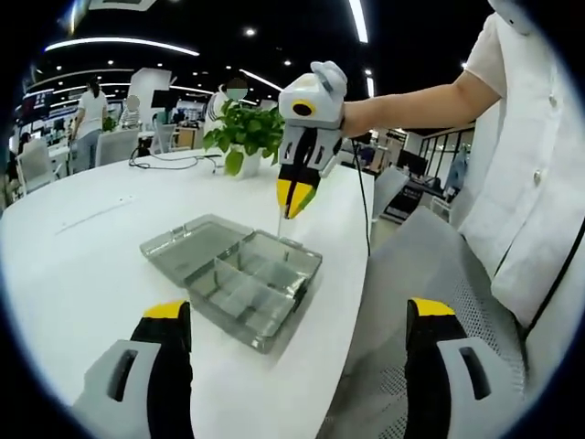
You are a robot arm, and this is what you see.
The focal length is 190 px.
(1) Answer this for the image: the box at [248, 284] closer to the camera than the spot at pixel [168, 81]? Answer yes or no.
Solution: Yes
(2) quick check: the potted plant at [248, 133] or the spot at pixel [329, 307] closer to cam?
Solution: The spot at pixel [329, 307]
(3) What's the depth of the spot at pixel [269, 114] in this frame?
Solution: 64.1 centimetres
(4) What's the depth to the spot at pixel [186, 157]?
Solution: 90.5 centimetres
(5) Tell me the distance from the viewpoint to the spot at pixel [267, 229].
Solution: 41.5 centimetres
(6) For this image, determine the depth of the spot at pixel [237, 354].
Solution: 16.0 centimetres
